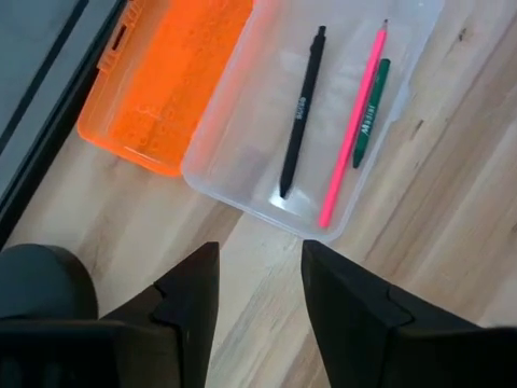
**Question:** Rotate the picture 90 degrees anticlockwise: which edge, top or bottom, is the orange lid now closer to?
**Answer:** bottom

**Question:** Sweeping the gripper from the image's left edge toward its right edge, which object does it meet first, the green pen located at 373,99 or the orange lid?
**Answer:** the orange lid

**Question:** Would the green pen located at 373,99 get closer to the centre if the camera's view shifted right?
**Answer:** yes

**Question:** With the camera's rightward direction counted as positive, is the sideways correction the gripper needs to line up with the black pen located at 302,113 positive or negative?
**Answer:** positive

